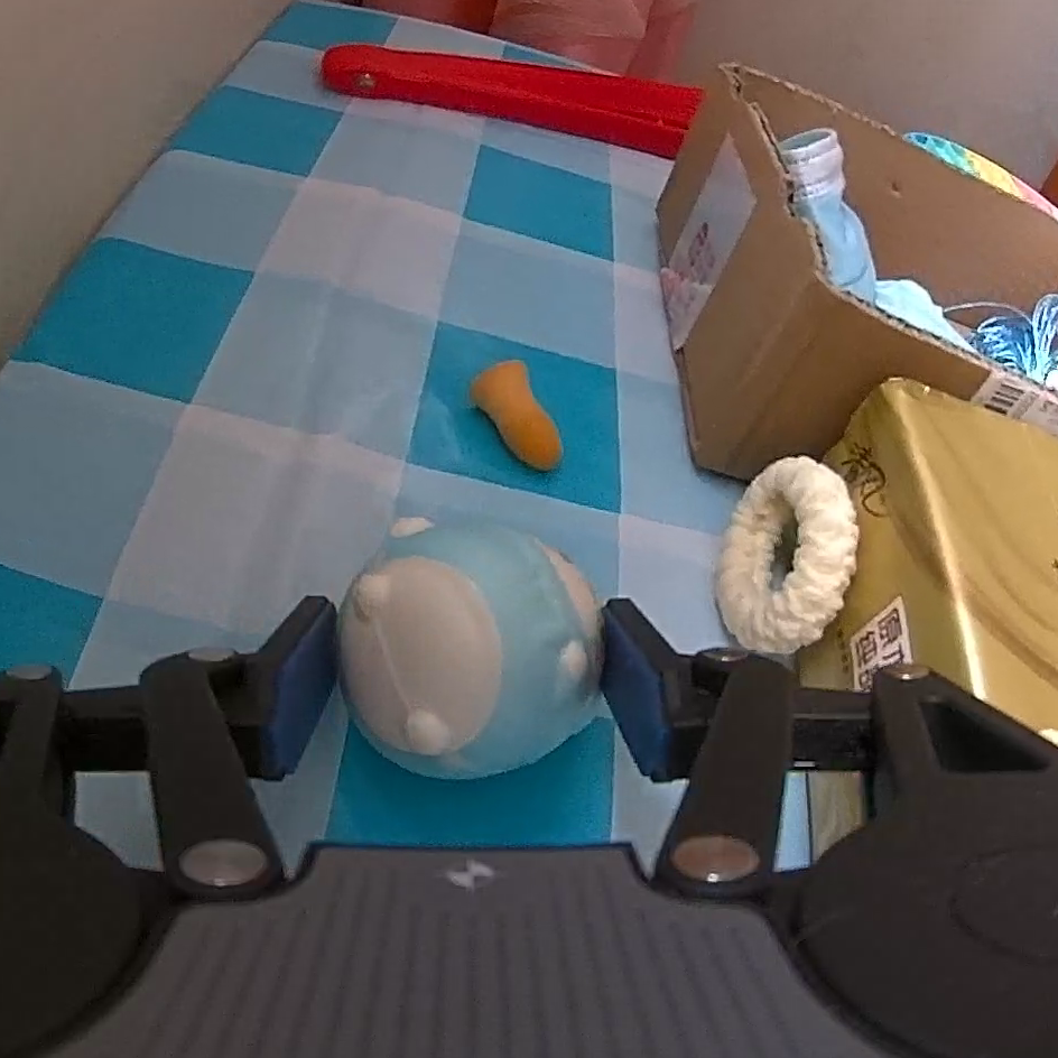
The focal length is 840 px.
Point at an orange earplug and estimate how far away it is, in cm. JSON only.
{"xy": [519, 418], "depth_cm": 21.0}
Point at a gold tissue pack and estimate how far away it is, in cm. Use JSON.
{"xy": [1029, 597], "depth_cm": 13.7}
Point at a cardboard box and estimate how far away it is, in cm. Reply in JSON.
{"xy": [805, 340], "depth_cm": 18.5}
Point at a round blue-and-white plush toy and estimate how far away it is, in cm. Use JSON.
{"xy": [469, 653], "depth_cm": 12.6}
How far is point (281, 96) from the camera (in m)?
0.32
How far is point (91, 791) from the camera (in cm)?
13.2
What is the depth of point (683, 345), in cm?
25.4
